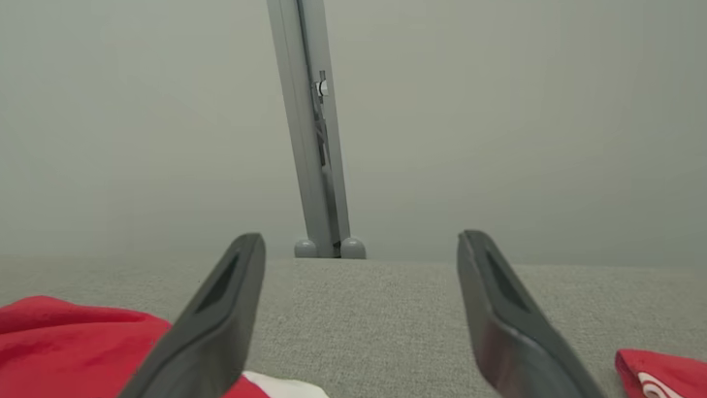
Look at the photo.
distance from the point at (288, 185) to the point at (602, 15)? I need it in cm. 46.1cm
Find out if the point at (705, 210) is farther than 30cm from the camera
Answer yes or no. yes
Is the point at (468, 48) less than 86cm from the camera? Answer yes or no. yes
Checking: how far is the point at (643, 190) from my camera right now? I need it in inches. 23.6in
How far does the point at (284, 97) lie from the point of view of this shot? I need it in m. 0.668m
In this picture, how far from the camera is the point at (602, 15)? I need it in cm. 53.8cm
